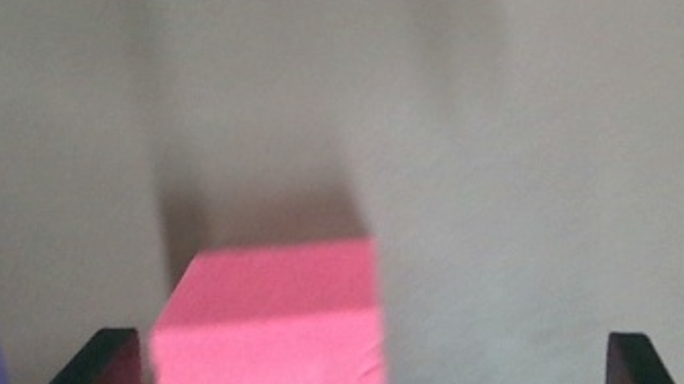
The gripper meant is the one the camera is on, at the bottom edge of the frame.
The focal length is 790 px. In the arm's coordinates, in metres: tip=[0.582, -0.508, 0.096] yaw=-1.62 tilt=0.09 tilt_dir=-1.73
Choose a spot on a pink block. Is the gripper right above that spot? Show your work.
Pink block: at (268, 336)
Spot straight below the gripper: (369, 312)
Gap right in the image ≈ -0.025 m
Gap up in the image ≈ -0.003 m
Image right, in the arm's axes = (cos(yaw), sin(yaw)) = (cos(-1.62), sin(-1.62)) = (-0.049, -0.999)
Image up, in the arm's axes = (-sin(yaw), cos(yaw)) = (0.999, -0.049)
Move = gap right * image right + gap up * image up = -0.025 * (-0.049, -0.999) + (-0.003) * (0.999, -0.049) = (-0.002, 0.025) m
Target = tip + move = (0.582, -0.508) + (-0.002, 0.025) = (0.580, -0.483) m
Distance to move = sqrt((-0.002)^2 + 0.025^2) = 0.025 m
Lined up (within 0.02 m)? 0.025 >= 0.02, so no
